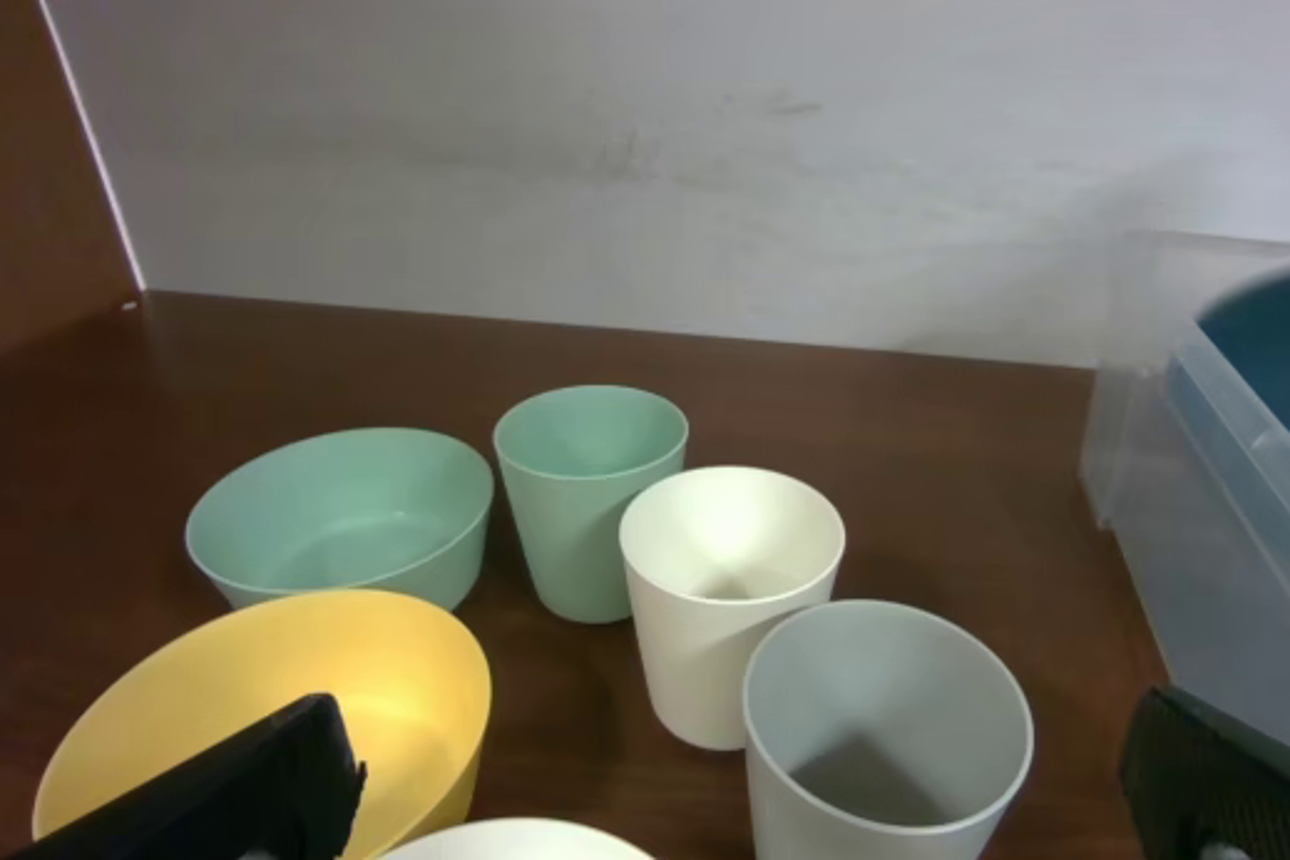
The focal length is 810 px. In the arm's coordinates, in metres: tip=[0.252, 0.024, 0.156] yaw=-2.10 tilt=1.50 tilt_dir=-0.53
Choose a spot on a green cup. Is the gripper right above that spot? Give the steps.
Green cup: at (587, 443)
Where the gripper would land: below the picture
Offset right in the picture ≈ -0.068 m
Offset up in the picture ≈ 0.258 m
Picture right, in the arm's axes = (cos(yaw), sin(yaw)) = (cos(-2.10), sin(-2.10)) = (-0.505, -0.863)
Picture up, in the arm's axes = (-sin(yaw), cos(yaw)) = (0.863, -0.505)
Move = offset right * picture right + offset up * picture up = -0.068 * (-0.505, -0.863) + 0.258 * (0.863, -0.505) = (0.257, -0.072) m
Target = tip + move = (0.252, 0.024) + (0.257, -0.072) = (0.509, -0.048) m
Distance to move = sqrt(0.257^2 + (-0.072)^2) = 0.267 m
Lined up (within 0.02 m)? 0.267 >= 0.02, so no
